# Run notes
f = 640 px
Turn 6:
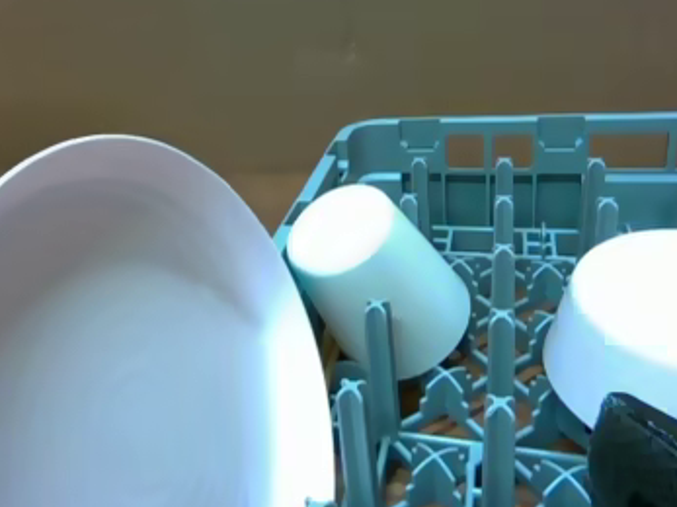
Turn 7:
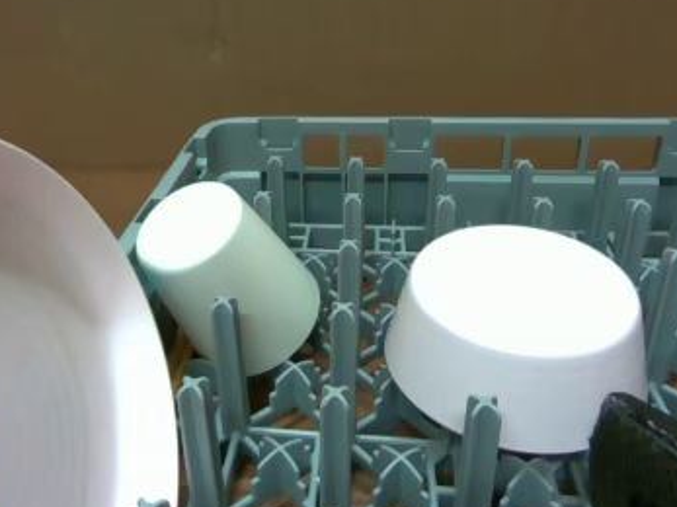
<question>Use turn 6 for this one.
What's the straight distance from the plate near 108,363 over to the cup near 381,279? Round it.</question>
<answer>5in</answer>
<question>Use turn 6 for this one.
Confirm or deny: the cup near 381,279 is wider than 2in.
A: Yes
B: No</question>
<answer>A: Yes</answer>
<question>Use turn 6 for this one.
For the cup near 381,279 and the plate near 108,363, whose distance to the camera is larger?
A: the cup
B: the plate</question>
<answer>A: the cup</answer>
